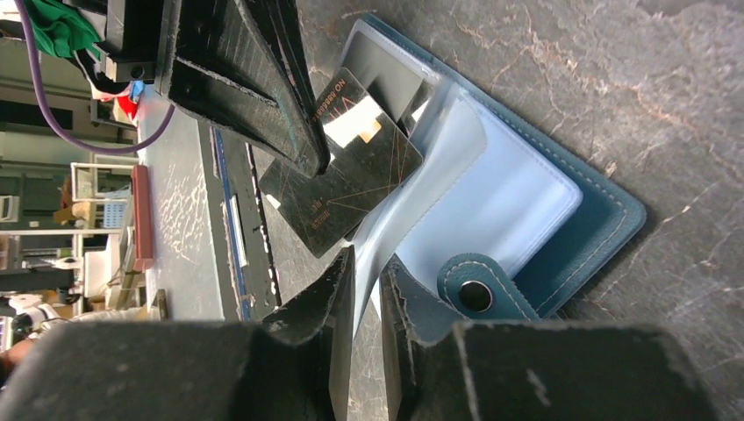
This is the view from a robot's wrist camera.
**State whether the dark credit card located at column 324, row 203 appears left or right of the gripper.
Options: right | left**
left

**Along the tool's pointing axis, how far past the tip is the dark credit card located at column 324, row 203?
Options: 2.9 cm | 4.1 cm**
4.1 cm

